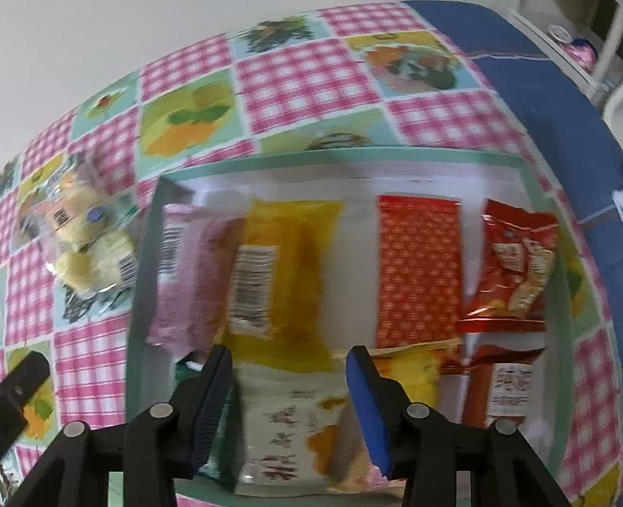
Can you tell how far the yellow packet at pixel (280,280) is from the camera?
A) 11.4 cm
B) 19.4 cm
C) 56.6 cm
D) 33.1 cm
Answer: B
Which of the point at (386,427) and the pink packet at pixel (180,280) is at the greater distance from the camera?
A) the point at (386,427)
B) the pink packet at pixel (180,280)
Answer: B
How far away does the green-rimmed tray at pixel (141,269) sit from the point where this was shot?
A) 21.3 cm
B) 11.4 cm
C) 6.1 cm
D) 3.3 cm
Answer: A
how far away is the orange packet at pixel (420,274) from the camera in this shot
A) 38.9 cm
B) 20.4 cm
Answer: B
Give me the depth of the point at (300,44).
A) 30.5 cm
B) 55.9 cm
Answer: A
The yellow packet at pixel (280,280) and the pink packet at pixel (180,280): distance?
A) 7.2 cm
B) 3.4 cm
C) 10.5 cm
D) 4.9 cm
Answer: A
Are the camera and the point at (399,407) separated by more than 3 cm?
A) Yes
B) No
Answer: A
